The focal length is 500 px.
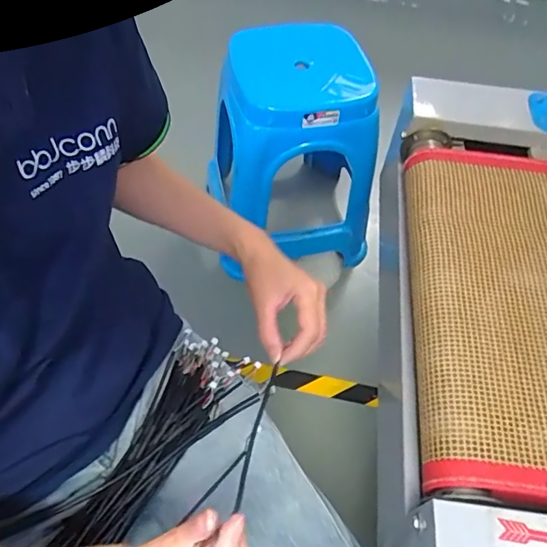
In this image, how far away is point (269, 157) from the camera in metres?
0.972

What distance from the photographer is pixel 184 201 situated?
1.584 feet

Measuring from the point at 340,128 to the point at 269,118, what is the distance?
0.143 m

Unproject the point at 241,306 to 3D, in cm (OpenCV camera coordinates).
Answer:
(-7.6, 8.1, 121.4)

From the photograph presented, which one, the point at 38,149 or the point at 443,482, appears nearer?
the point at 38,149

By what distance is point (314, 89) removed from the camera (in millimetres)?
952

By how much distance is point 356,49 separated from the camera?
100.8 cm

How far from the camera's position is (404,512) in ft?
1.481

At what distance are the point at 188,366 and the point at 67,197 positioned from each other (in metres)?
0.216

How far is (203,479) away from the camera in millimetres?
475

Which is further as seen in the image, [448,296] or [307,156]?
[307,156]

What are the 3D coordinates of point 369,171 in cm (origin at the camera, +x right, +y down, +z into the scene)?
(20.4, -21.5, 106.5)

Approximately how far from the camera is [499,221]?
1.897 feet

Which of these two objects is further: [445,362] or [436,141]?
[436,141]

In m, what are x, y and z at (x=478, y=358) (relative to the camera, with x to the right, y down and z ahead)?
(0.194, 0.081, 0.477)

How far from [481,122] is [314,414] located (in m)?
0.619

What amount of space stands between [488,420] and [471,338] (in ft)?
0.275

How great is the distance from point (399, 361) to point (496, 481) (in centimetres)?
16.3

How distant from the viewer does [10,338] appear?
1.086 feet

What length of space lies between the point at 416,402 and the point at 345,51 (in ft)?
2.537

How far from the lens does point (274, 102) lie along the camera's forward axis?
0.937 m

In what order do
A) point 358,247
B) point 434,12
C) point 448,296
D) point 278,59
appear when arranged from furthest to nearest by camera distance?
point 434,12
point 358,247
point 278,59
point 448,296

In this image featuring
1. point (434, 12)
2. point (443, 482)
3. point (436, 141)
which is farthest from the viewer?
point (434, 12)
